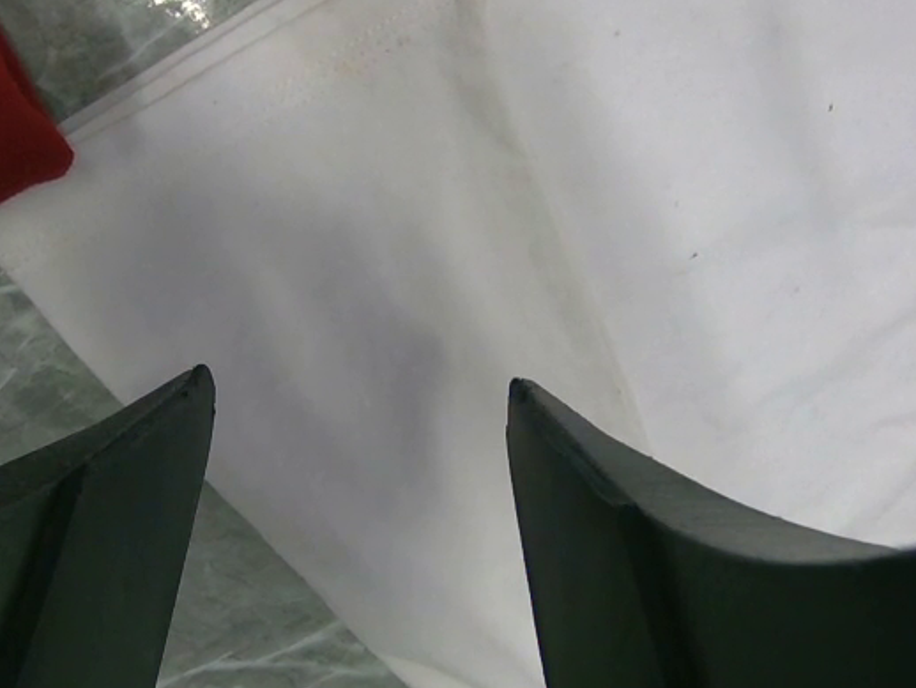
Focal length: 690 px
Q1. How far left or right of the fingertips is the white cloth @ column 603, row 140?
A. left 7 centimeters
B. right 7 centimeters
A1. B. right 7 centimeters

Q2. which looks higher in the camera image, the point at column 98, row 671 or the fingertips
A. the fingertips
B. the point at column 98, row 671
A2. A. the fingertips

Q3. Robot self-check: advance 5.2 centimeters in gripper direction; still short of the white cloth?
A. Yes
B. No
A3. A. Yes

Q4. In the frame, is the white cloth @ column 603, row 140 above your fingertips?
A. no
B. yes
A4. B. yes

